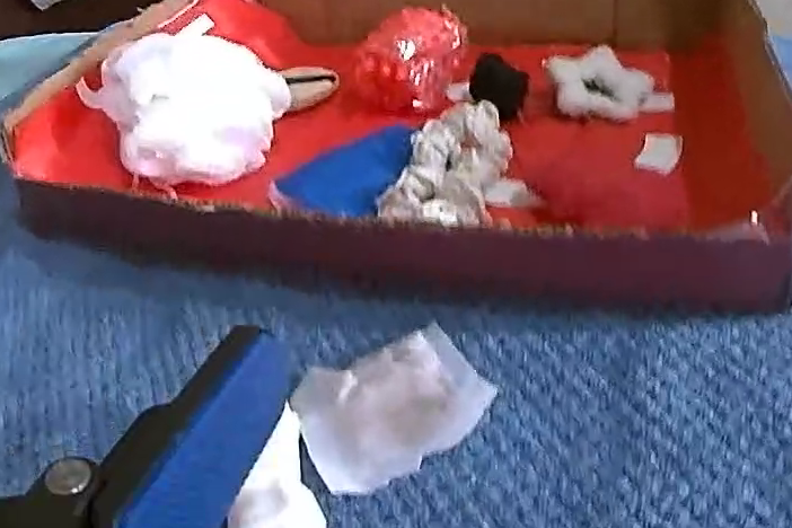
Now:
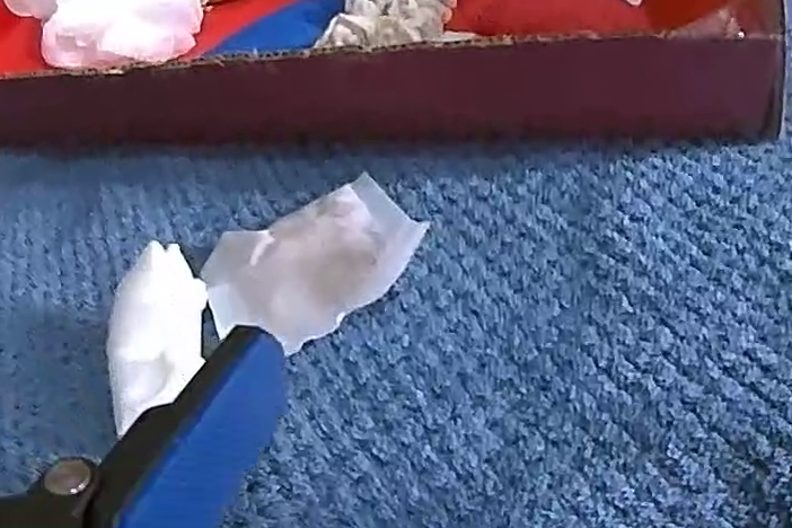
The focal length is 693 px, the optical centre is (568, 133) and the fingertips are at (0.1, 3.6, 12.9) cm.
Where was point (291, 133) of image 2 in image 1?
[363, 272]
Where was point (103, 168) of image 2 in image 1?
[184, 281]
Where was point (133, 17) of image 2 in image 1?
[211, 137]
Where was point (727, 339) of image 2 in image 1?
[732, 492]
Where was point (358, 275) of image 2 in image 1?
[432, 420]
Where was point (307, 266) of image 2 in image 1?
[388, 409]
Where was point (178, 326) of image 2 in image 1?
[282, 457]
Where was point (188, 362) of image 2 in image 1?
[292, 486]
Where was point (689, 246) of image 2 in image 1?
[708, 411]
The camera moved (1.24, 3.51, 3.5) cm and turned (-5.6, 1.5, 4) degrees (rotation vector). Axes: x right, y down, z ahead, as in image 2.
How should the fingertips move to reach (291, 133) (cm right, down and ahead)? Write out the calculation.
Match in image 1: (363, 272)
Lens distortion: too large to triangulate
Estimated depth ≈ 21.9 cm
Right of the camera ≈ -9.3 cm
Down from the camera ≈ 0.0 cm
Offset = (right, down, depth) − fingertips = (-9.3, 0.0, 21.9) − (0.1, 3.6, 12.9) = (-9.4, -3.6, 9.0) cm
Between the fingers? no
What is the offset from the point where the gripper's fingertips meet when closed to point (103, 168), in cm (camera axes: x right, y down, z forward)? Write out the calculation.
Match in image 1: (184, 281)
Lens distortion: too large to triangulate
Estimated depth ≈ 21.8 cm
Right of the camera ≈ -17.5 cm
Down from the camera ≈ 1.3 cm
Offset = (right, down, depth) − fingertips = (-17.5, 1.3, 21.8) − (0.1, 3.6, 12.9) = (-17.6, -2.3, 8.9) cm
Between the fingers? no
